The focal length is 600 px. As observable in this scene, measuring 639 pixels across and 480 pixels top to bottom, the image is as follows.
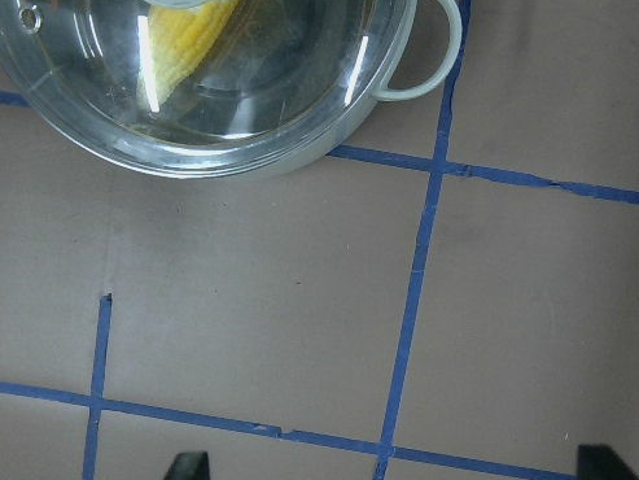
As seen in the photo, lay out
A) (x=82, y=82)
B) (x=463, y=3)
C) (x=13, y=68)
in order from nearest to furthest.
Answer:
1. (x=13, y=68)
2. (x=82, y=82)
3. (x=463, y=3)

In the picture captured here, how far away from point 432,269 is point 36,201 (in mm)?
319

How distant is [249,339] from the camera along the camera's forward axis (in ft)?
1.618

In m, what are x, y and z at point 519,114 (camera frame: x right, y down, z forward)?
(0.152, -0.095, 0.454)

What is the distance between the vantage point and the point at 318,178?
472mm

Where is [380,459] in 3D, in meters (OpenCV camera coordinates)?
(0.051, 0.183, 0.499)

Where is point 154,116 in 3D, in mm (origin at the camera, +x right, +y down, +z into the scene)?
(-105, -79, 391)

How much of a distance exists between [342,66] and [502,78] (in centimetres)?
16.5

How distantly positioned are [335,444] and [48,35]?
0.364 meters

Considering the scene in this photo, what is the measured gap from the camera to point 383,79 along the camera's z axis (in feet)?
1.121

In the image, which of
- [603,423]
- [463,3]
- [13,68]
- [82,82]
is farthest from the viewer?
[603,423]

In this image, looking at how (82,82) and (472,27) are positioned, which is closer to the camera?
(82,82)

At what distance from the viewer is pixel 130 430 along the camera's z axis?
1.676 ft

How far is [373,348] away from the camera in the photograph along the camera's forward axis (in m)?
0.487

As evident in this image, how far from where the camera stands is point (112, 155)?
0.344m

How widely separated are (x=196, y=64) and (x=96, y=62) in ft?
0.200

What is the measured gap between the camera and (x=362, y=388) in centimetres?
49.2

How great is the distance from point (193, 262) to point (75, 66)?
0.583 ft

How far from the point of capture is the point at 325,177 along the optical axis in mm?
471

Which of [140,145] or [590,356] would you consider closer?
[140,145]

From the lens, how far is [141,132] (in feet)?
1.179

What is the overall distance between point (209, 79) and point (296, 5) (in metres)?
0.079

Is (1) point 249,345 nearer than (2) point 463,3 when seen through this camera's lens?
No
